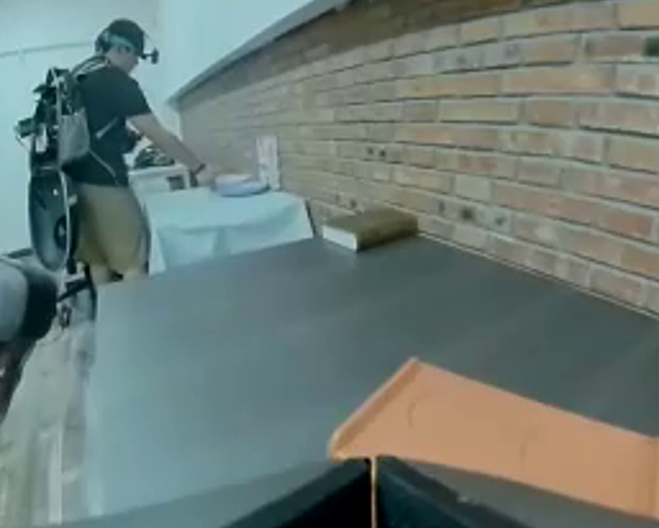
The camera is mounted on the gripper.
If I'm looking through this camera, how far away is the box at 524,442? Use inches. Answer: Around 10.5 inches.
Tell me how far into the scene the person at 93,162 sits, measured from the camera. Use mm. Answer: 1454 millimetres or so.
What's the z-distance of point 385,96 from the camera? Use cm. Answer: The depth is 101.4 centimetres.
